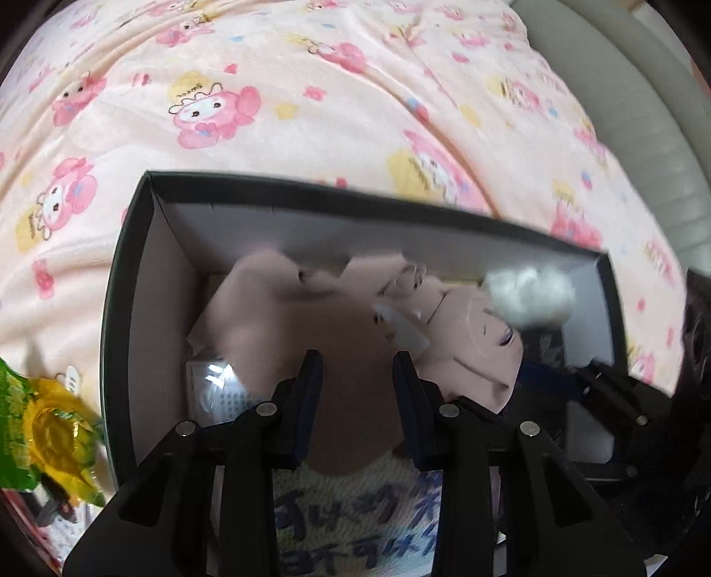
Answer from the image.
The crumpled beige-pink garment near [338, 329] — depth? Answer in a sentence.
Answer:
Looking through the camera, the crumpled beige-pink garment near [338, 329] is about 12cm away.
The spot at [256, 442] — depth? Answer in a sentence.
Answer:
Looking through the camera, the spot at [256, 442] is about 6cm away.
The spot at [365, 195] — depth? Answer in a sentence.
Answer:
Looking through the camera, the spot at [365, 195] is about 8cm away.
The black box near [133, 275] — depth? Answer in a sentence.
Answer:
Looking through the camera, the black box near [133, 275] is about 6cm away.
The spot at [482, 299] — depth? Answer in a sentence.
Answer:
Looking through the camera, the spot at [482, 299] is about 14cm away.
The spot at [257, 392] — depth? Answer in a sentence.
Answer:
Looking through the camera, the spot at [257, 392] is about 10cm away.
